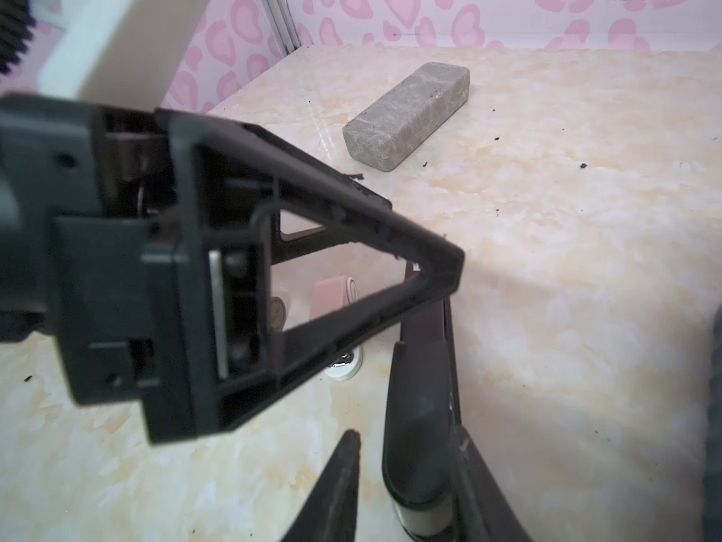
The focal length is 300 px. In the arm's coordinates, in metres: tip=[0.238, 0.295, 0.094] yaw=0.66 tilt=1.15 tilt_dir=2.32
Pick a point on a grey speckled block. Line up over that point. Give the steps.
Grey speckled block: pixel (388, 130)
Going straight down, the gripper lands at: (431, 480)
Offset right in the image: about -0.020 m
Offset up in the image: about 0.276 m
Image right, in the arm's axes = (cos(yaw), sin(yaw)) = (cos(0.66), sin(0.66)) = (0.790, 0.613)
Image up, in the arm's axes = (-sin(yaw), cos(yaw)) = (-0.613, 0.790)
Move = offset right * image right + offset up * image up = -0.020 * (0.790, 0.613) + 0.276 * (-0.613, 0.790) = (-0.185, 0.206) m
New position = tip + move = (0.238, 0.295) + (-0.185, 0.206) = (0.053, 0.501) m
Distance to move = sqrt((-0.185)^2 + 0.206^2) = 0.277 m
Lined up to begin with (within 0.02 m)? 0.277 >= 0.02, so no
